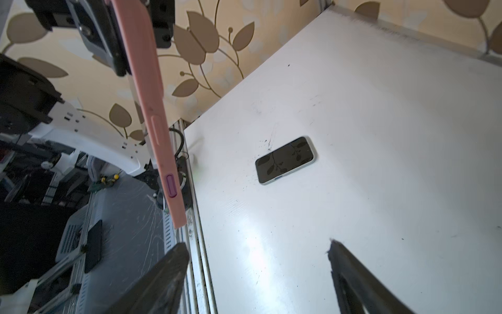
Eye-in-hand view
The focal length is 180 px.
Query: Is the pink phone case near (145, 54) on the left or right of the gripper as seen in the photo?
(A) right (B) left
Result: B
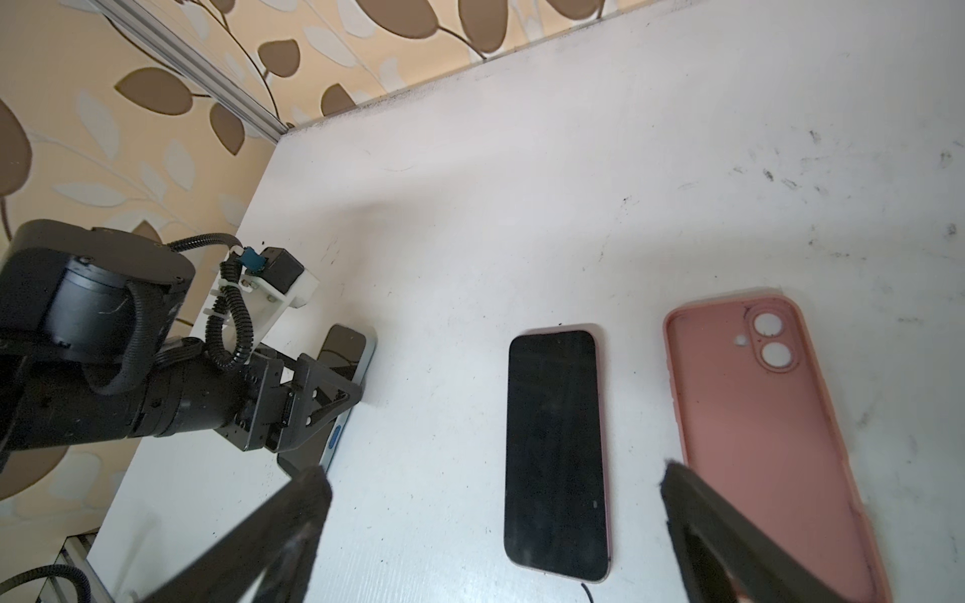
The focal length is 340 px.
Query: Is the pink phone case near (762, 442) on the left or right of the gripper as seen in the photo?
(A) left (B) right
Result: B
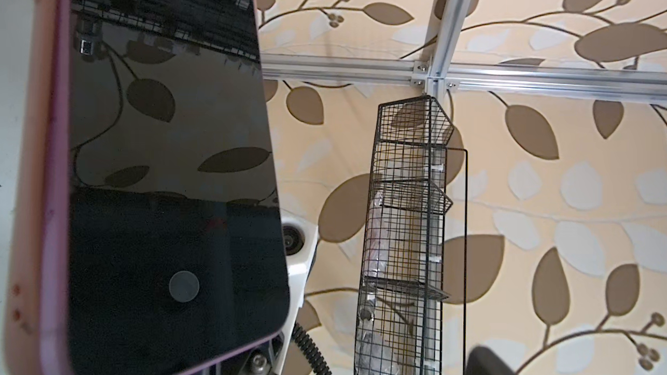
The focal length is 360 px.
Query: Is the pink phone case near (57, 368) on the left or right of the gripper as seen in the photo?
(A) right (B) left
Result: B
